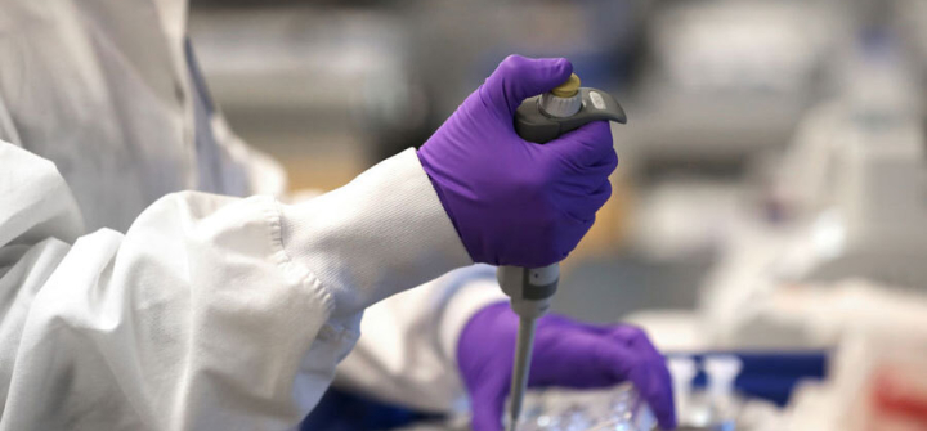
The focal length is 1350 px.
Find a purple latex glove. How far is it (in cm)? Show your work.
Location: (519, 171)
Opposite edges: (496, 68), (540, 264)
Apparent span = √((540 - 496)² + (264 - 68)²) = 201 px
Actual span ≈ 11.2 cm
Depth = focal length × actual span / apparent span = 1350 × 11.2 / 201 = 75.2 cm
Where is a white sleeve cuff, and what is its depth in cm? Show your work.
Location: (375, 234)
Opposite edges: (290, 255), (449, 219)
Apparent span = √((449 - 290)² + (255 - 219)²) = 163 px
Actual span ≈ 9.3 cm
Depth = focal length × actual span / apparent span = 1350 × 9.3 / 163 = 77.0 cm
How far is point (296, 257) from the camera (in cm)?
76.5
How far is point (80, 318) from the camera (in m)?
0.731
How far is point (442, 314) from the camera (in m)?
1.019
